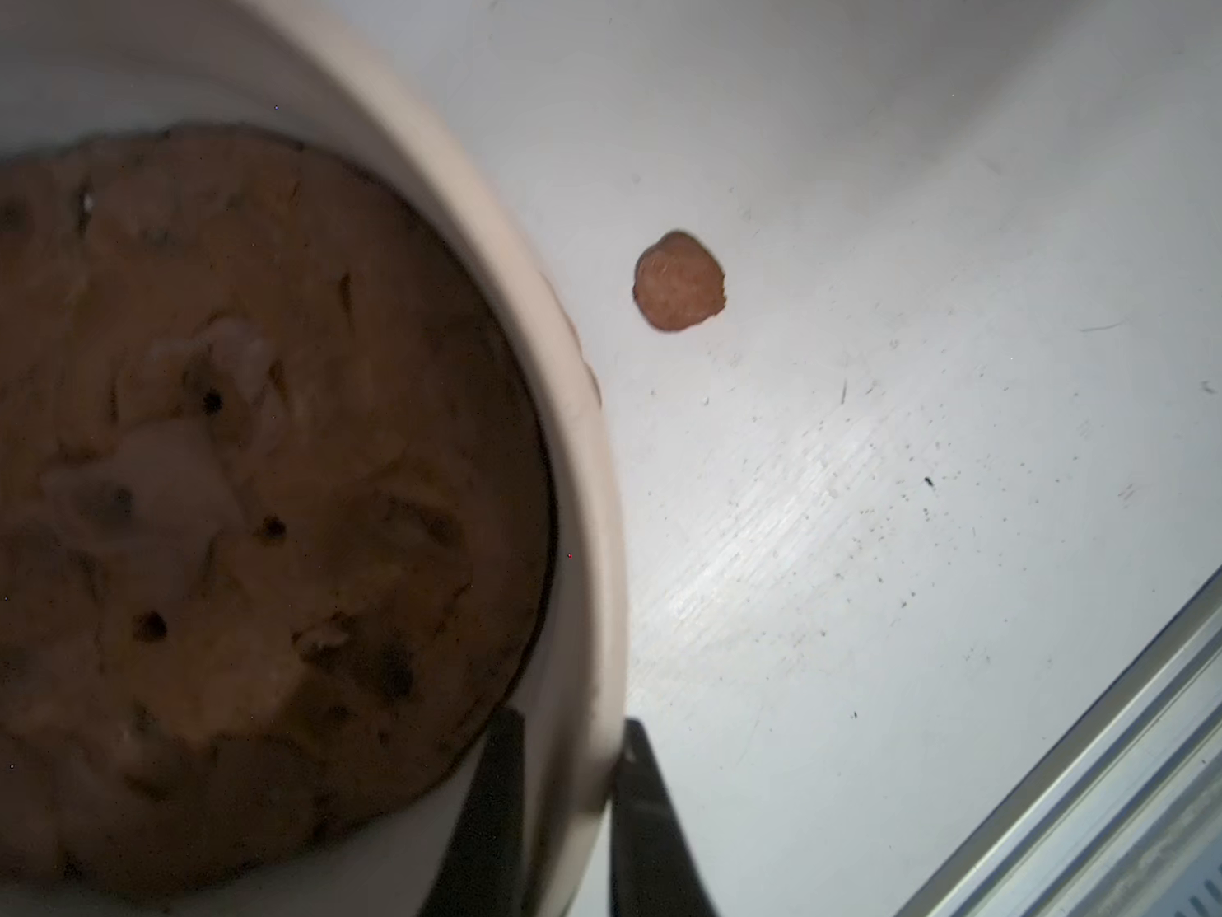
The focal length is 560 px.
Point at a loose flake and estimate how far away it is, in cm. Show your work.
Location: (680, 278)
Endpoints: (634, 302), (718, 261)
Size in the image = sqrt((718 - 634)^2 + (302 - 261)^2) = 93 px
Physical size: about 4.2 cm
Distance = focal length * physical size / size in the image = 560 * 4.2 / 93 = 25.3 cm
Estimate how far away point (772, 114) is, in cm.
25.0
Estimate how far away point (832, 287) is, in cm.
25.8
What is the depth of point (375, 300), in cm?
13.4
